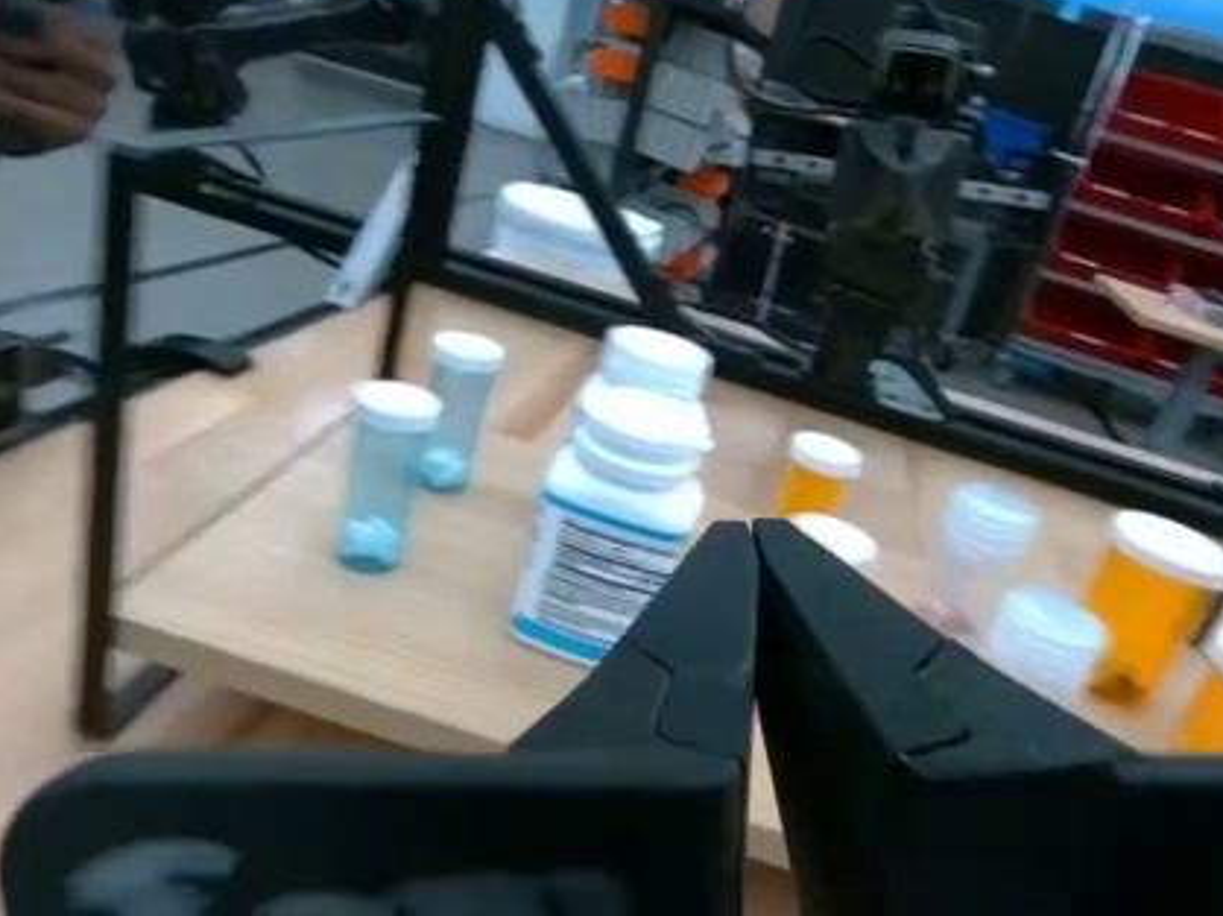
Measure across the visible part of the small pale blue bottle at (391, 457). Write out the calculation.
Actual size ≈ 6.6 cm
Opposite edges: (378, 571), (400, 385)
Size in the image = √((400 − 378)² + (571 − 385)²) = 187 px
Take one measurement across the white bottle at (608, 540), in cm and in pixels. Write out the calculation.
Actual size ≈ 8.7 cm
Opposite edges: (570, 657), (656, 396)
Size in the image = √((656 − 570)² + (657 − 396)²) = 275 px
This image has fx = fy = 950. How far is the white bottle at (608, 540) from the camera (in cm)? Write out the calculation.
Distance = focal length × actual size ÷ size in the image = 950 × 8.7 ÷ 275 = 30.1 cm
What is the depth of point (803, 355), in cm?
77.1
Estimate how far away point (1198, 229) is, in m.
3.857
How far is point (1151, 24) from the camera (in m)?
3.865
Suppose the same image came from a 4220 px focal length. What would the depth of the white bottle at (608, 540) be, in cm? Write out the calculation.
Distance = focal length × actual size ÷ size in the image = 4220 × 8.7 ÷ 275 = 133.5 cm
